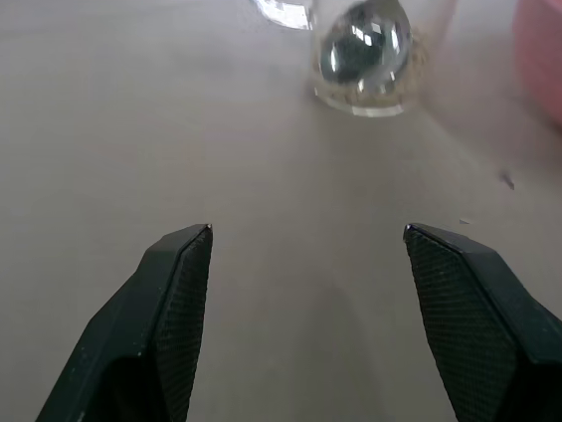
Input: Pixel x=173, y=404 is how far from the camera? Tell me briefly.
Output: Approximately 2.6 inches.
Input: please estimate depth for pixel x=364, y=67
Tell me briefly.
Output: About 7.3 inches from the camera.
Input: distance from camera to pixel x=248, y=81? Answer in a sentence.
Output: Its depth is about 8.2 inches.
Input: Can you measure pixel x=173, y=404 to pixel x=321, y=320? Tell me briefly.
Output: 2.2 inches
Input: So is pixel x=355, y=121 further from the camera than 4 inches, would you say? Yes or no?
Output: yes
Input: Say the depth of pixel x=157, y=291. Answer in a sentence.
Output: It's 2.6 inches away.
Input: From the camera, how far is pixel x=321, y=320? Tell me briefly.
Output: Close to 4.4 inches.
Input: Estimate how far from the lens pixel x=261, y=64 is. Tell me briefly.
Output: Maybe 8.5 inches.
